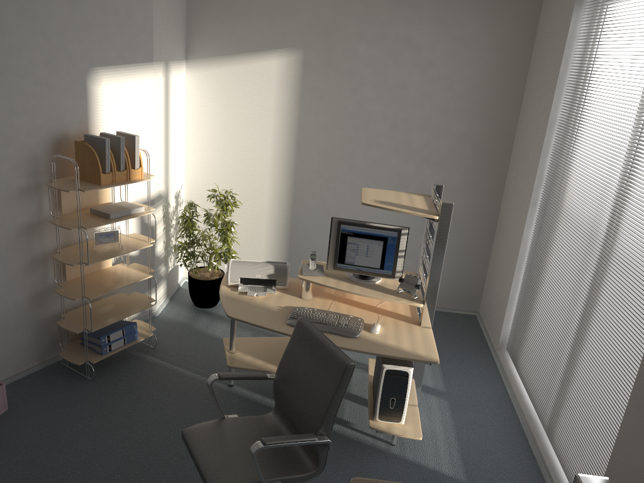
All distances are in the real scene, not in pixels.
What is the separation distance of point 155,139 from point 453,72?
2.59 m

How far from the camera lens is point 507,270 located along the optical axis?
4749 millimetres

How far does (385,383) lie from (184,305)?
2.39m

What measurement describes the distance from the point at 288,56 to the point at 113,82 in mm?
1592

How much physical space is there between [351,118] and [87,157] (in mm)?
2345

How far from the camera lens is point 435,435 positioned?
3.72 meters

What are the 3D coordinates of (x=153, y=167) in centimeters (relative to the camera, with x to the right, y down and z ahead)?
(-136, -60, 450)

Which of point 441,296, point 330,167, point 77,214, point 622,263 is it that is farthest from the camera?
point 441,296

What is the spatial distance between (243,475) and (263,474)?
89 mm

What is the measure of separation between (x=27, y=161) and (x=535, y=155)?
3.65m

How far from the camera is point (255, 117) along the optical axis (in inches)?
201

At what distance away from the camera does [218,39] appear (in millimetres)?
4906

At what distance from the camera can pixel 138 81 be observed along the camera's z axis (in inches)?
164

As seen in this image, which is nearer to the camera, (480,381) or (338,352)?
(338,352)

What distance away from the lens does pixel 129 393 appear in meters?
3.84

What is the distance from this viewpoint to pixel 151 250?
4.71m

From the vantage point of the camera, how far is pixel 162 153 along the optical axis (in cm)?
466

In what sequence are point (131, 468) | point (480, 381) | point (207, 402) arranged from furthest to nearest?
point (480, 381) > point (207, 402) > point (131, 468)

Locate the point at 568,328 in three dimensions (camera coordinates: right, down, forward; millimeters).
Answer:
(1567, 554, 3550)

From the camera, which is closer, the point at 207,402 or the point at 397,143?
the point at 207,402

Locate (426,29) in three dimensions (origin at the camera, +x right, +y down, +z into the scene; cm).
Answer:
(89, -181, 475)

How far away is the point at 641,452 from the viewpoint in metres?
2.46

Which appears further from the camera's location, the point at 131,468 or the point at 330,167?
the point at 330,167
